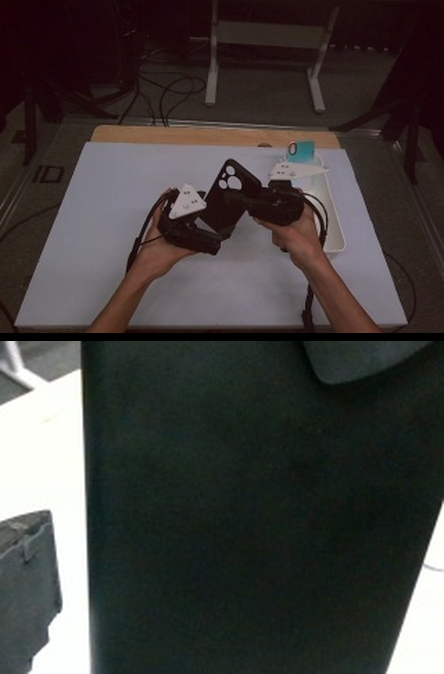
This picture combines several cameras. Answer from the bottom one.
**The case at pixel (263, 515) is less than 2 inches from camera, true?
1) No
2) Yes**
1

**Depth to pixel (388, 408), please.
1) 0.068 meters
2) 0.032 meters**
1

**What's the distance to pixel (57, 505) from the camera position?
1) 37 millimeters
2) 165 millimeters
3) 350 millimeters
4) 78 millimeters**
3

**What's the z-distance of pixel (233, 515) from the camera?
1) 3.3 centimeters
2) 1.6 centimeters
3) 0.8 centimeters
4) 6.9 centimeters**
4

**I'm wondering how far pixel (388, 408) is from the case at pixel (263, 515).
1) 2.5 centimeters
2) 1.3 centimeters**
1

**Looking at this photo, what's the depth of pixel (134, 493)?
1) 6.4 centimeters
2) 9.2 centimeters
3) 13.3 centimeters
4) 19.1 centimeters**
1

